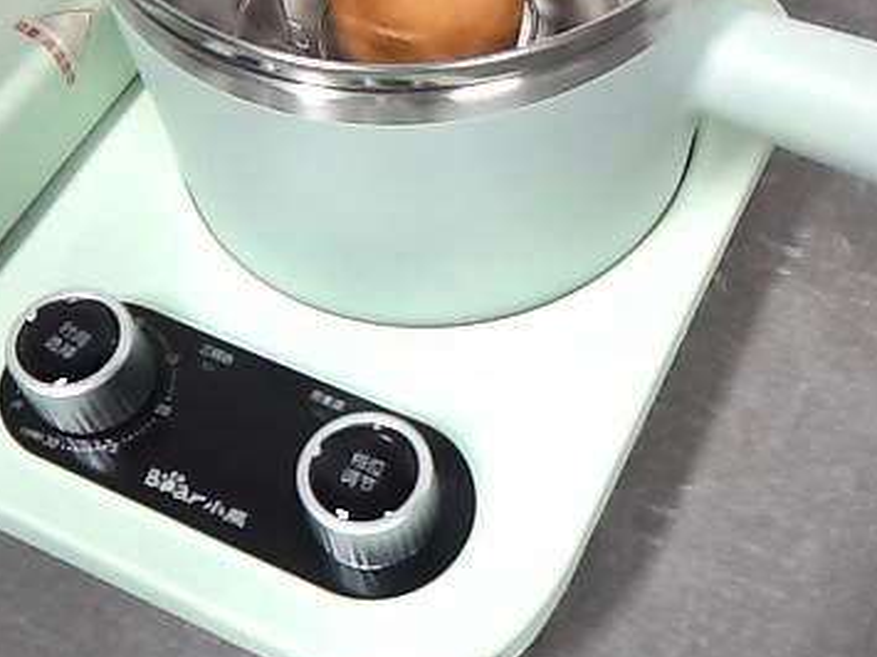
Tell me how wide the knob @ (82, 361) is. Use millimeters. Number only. 32
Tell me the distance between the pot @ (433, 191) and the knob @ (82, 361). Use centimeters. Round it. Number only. 10
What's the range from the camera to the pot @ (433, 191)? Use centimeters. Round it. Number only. 25
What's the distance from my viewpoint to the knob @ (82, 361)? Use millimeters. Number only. 281
